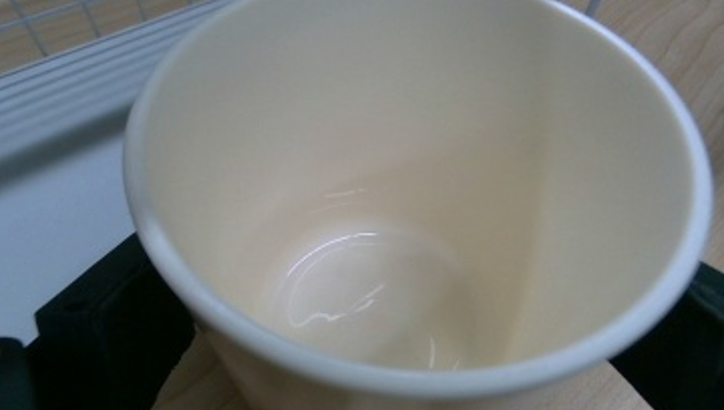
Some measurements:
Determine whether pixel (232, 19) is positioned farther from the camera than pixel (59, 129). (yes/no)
no
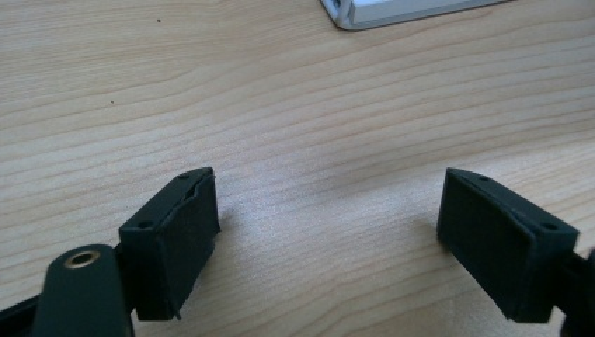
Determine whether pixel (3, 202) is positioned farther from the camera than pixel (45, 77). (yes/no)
no
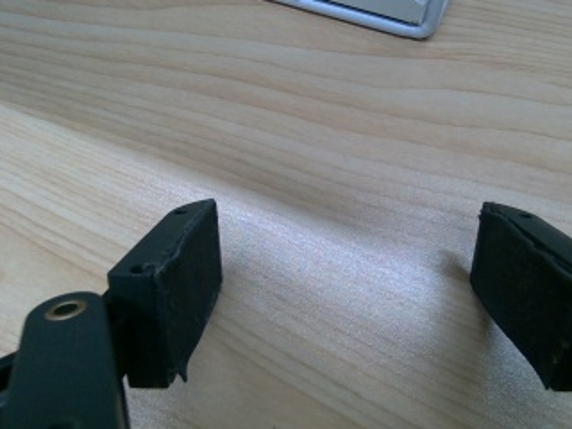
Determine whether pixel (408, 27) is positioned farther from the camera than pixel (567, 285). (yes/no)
yes
